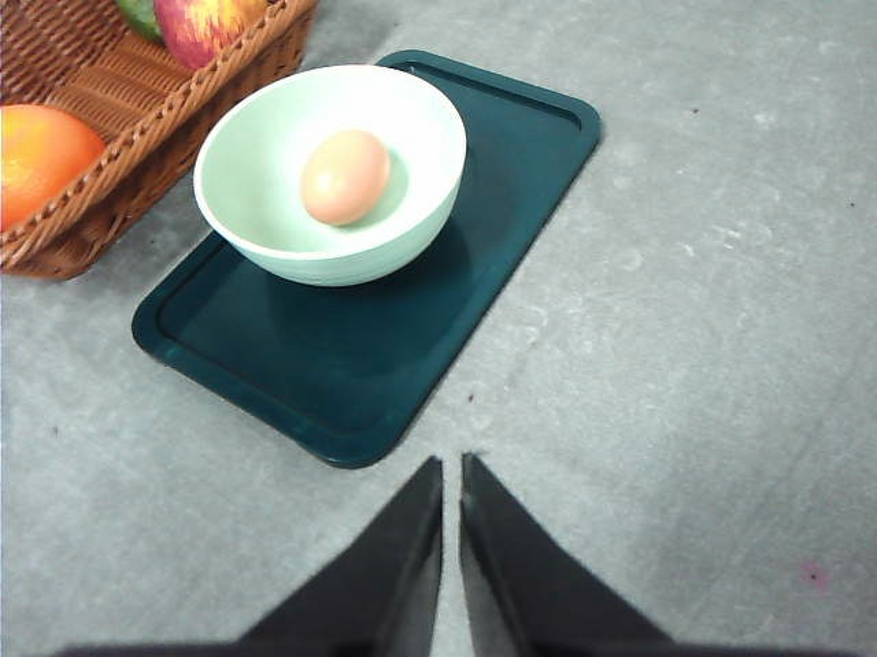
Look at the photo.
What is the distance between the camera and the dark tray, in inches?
approximately 12.2 in

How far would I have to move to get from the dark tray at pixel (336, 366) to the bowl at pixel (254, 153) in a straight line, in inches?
approximately 4.9 in

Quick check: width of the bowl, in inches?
approximately 5.1 in

